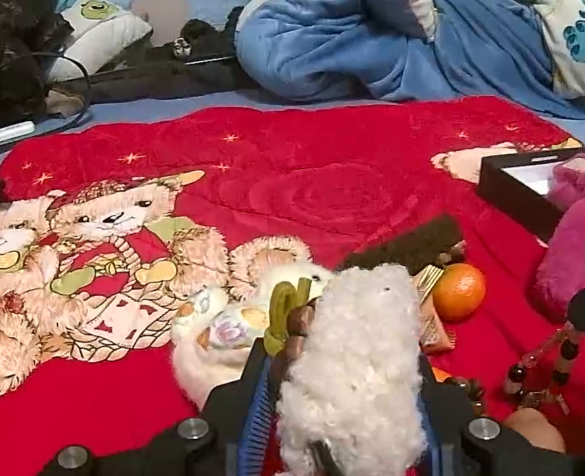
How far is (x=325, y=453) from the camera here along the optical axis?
0.07 m

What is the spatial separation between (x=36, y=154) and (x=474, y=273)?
0.57m

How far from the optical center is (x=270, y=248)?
1.067 feet

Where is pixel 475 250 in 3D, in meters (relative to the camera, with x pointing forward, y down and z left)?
(0.322, 0.010, -0.151)

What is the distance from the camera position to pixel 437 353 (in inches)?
8.92

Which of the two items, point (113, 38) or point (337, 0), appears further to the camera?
point (113, 38)

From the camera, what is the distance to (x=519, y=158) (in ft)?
1.33

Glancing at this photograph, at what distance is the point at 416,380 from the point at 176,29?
1260 millimetres

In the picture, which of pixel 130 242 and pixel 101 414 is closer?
pixel 101 414

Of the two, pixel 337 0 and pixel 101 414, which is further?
pixel 337 0

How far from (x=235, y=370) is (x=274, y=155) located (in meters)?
0.38

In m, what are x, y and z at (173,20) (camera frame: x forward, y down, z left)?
(1.080, -0.641, 0.369)

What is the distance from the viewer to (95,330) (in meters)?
0.24

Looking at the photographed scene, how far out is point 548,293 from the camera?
0.761 feet

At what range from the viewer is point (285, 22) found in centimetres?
73.3

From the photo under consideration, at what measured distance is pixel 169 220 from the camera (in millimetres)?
367

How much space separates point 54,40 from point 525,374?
111.9cm

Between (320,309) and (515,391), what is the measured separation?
0.520ft

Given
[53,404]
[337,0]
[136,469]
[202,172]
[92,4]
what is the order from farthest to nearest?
[92,4] > [337,0] > [202,172] > [53,404] > [136,469]

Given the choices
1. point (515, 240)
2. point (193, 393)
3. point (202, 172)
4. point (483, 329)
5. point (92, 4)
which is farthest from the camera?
point (92, 4)

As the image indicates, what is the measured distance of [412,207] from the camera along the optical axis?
0.39m

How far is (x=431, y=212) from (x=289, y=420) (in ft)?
1.09

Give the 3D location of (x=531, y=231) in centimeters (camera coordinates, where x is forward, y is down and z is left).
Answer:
(33.4, -0.7, -21.8)
